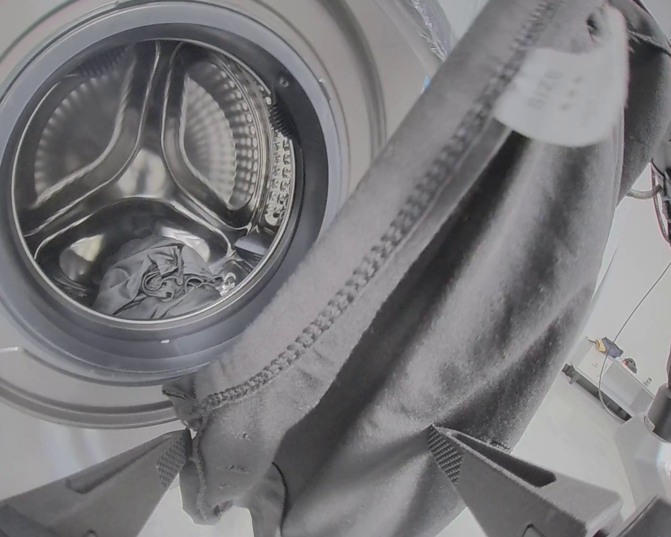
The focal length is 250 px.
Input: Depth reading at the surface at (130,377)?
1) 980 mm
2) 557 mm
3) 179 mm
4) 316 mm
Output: 3
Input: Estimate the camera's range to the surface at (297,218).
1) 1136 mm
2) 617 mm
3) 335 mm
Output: 3
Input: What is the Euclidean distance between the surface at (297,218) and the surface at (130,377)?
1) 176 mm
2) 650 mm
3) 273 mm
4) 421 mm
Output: 3
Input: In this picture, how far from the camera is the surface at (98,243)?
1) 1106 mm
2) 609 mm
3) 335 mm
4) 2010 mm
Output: 3
